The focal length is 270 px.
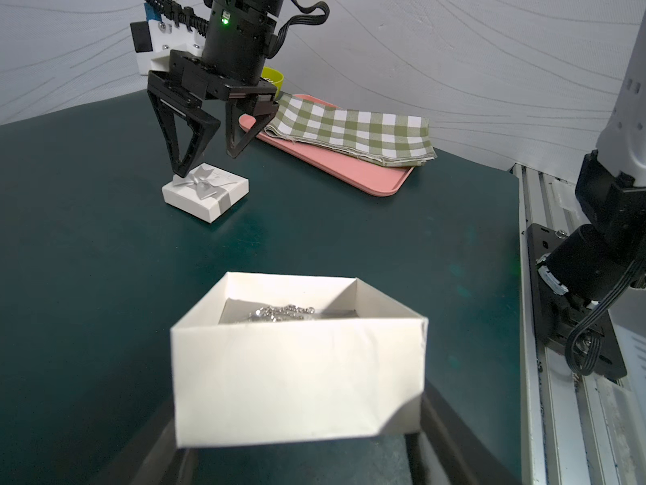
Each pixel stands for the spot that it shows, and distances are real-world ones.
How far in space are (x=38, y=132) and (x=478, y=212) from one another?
663mm

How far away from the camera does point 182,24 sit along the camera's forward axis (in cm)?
22.5

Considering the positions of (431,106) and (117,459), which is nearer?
(117,459)

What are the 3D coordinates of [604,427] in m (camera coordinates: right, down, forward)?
(0.224, 0.139, 0.245)

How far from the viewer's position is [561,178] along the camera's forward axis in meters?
0.56

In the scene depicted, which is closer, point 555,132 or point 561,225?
point 561,225

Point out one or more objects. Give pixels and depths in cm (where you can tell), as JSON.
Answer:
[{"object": "checked cloth", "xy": [350, 130], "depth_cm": 52.5}, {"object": "silver necklace", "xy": [281, 313]}, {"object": "white jewelry box", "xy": [291, 370], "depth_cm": 6.6}]

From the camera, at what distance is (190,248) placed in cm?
27.8

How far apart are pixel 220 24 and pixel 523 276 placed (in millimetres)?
406

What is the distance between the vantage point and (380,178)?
1.431 feet

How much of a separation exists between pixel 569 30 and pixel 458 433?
2.020 feet

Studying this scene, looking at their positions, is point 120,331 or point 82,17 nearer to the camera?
point 120,331

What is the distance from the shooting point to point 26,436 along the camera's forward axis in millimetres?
157

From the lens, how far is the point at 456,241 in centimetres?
37.3

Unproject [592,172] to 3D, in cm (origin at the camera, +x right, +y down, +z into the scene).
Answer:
(26.0, -6.4, 28.7)

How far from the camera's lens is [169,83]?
8.64 inches

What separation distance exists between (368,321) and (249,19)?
0.24m

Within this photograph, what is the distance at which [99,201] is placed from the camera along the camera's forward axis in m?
0.30
